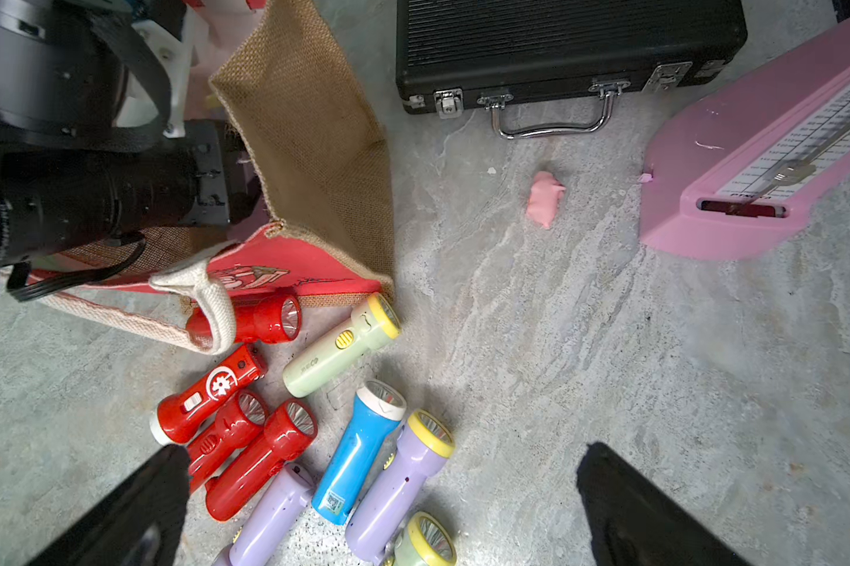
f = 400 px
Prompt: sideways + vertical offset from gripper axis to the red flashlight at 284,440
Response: The sideways and vertical offset from the gripper's axis to the red flashlight at 284,440 is 84 mm left and 230 mm down.

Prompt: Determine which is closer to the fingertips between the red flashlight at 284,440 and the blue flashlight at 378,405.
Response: The blue flashlight sits closer.

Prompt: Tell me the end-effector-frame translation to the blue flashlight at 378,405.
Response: Go 3 mm right, 186 mm down and 188 mm forward.

